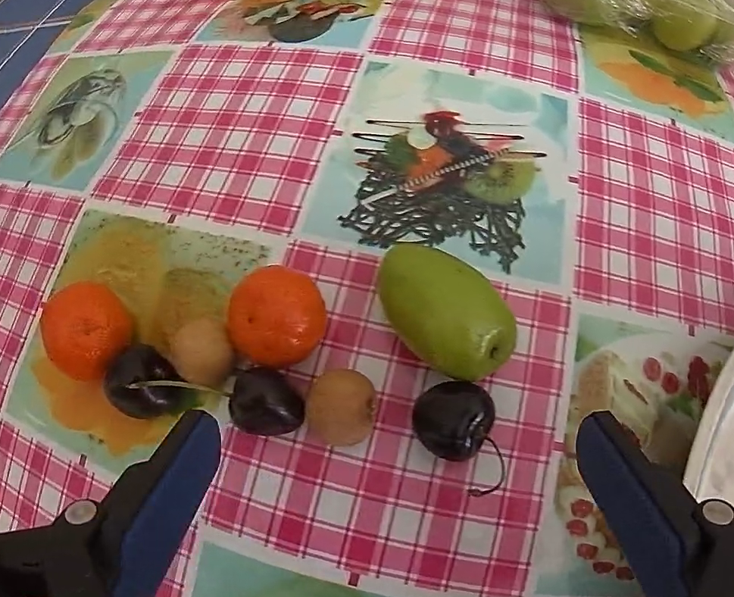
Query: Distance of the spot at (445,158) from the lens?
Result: Somewhere near 0.214 metres.
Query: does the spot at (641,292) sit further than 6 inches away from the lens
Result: yes
